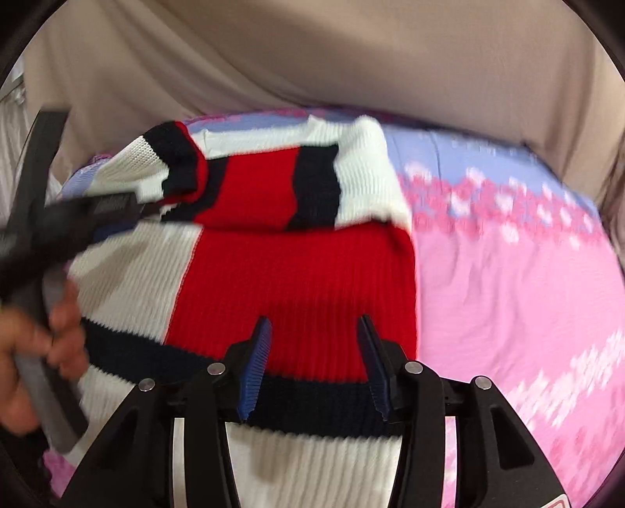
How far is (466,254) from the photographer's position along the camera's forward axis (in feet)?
0.71

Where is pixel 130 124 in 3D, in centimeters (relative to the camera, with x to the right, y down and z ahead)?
(-49.9, -37.7, 43.2)

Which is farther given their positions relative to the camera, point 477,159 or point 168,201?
point 477,159

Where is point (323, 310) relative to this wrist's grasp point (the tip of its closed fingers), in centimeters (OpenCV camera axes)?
(0.7, 0.1, 6.4)

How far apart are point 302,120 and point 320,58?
13.0 centimetres

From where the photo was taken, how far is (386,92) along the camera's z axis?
0.33 m

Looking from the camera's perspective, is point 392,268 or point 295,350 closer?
point 295,350

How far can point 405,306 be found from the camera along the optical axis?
19.1cm

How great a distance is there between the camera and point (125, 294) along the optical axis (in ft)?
0.66

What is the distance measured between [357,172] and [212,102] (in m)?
0.44

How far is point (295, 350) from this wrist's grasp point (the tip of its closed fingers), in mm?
57

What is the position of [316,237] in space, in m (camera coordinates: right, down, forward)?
(0.003, -0.025, 0.234)

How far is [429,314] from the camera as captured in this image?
0.19 metres

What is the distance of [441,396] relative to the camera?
0.194ft

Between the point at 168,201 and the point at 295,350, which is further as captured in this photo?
the point at 168,201

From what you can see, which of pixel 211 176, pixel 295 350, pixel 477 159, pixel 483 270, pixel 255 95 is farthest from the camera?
pixel 255 95

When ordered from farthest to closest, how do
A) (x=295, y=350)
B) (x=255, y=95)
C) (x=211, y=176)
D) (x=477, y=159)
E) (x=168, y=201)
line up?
(x=255, y=95), (x=477, y=159), (x=211, y=176), (x=168, y=201), (x=295, y=350)

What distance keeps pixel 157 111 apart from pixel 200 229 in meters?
0.48

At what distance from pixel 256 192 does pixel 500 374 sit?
0.31m

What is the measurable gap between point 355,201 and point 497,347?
19.4cm

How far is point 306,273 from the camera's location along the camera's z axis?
21.3 centimetres

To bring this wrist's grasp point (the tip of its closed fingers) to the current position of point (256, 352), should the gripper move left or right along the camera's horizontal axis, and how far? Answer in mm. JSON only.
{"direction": "left", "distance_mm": 25}

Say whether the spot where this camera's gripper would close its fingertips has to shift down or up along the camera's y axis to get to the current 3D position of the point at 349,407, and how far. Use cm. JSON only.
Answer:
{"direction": "down", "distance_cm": 6.6}

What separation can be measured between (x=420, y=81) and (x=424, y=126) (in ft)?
0.38

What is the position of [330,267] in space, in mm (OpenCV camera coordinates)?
(15, 3, 216)

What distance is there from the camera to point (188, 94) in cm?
40.8

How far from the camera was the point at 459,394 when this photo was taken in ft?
0.22
